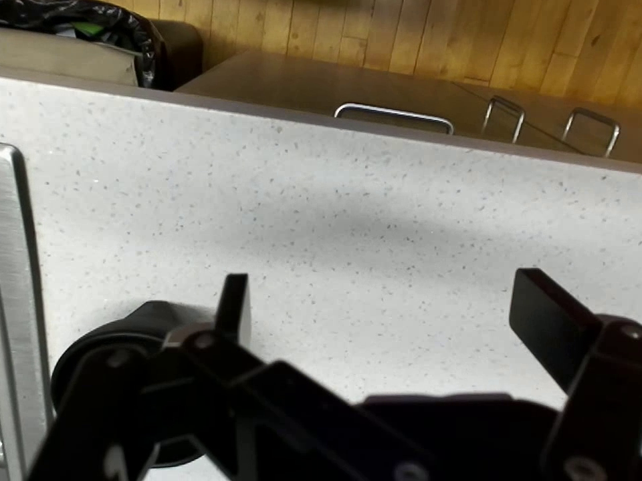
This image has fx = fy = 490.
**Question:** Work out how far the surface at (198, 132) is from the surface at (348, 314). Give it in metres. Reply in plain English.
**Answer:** That's roughly 0.170m.

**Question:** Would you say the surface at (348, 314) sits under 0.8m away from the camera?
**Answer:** Yes

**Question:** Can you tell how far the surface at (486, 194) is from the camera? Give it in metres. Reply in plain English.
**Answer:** Estimated at 0.330m.

